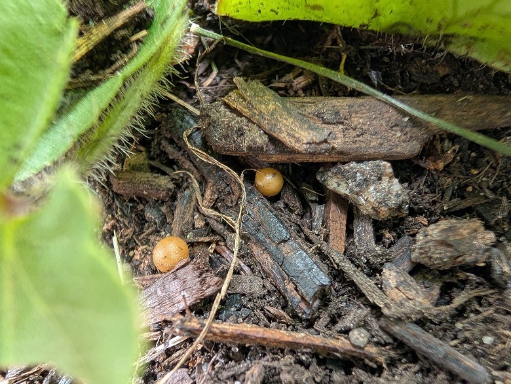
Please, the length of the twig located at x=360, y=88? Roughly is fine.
~4cm
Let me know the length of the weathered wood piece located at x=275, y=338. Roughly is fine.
~2cm
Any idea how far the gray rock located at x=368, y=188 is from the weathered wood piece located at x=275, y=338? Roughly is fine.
~2cm
